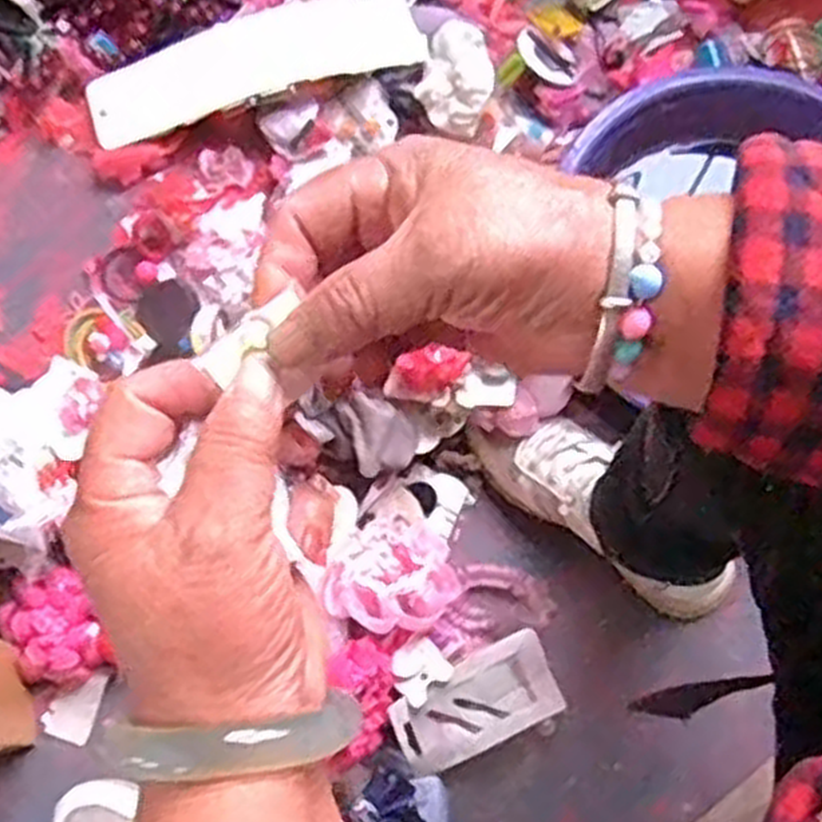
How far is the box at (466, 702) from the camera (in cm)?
74.1
